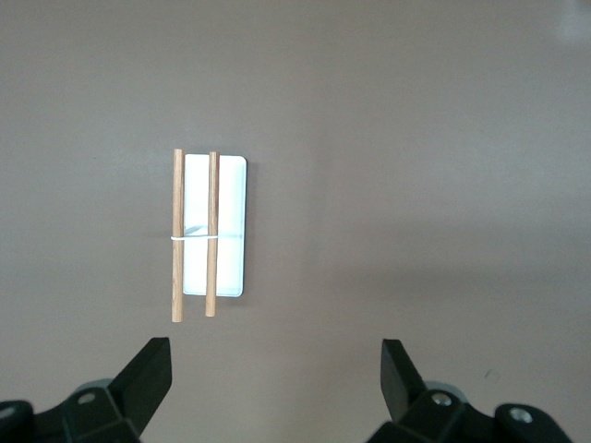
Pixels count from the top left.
Input: I'd like to know the distance between point (53, 193) and point (547, 190).
Options: 85.5 cm | 37.6 cm | 56.7 cm | 24.9 cm
Output: 85.5 cm
Input: How far is point (213, 111) from where the picture was taken?
Options: 35.6 cm | 60.2 cm
Output: 60.2 cm
Input: Please tell me the depth of point (43, 121) as seen from the camera.
Options: 60.5 cm | 113.5 cm
Output: 60.5 cm
Input: What's the range from the camera to point (525, 55)?
Options: 29.8 cm | 15.0 cm | 58.9 cm
Output: 58.9 cm
Input: Range to point (547, 190)?
Options: 34.6 cm | 61.1 cm
Output: 61.1 cm
Input: How far is point (412, 358) from where the picture was taken?
Options: 106.9 cm | 296.2 cm | 177.9 cm | 64.2 cm
Output: 64.2 cm
